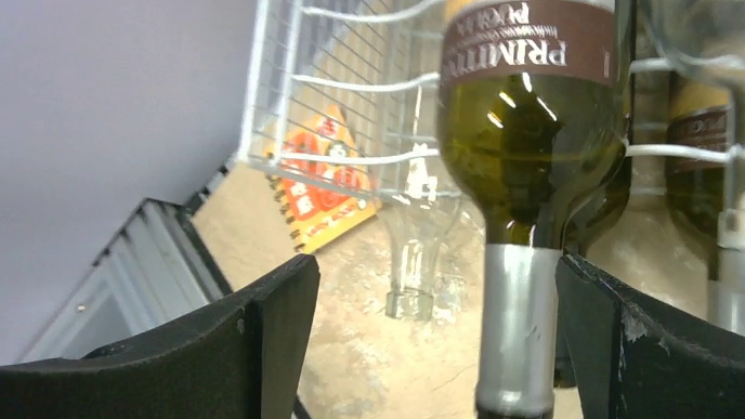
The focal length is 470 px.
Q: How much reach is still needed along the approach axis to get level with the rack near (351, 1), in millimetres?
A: 323mm.
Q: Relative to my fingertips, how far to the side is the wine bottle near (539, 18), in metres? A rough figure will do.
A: Right 0.03m.
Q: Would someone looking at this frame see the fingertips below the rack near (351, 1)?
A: Yes.
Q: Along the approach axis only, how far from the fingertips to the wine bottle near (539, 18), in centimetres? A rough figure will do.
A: 6cm.
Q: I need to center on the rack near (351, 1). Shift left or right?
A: Left.
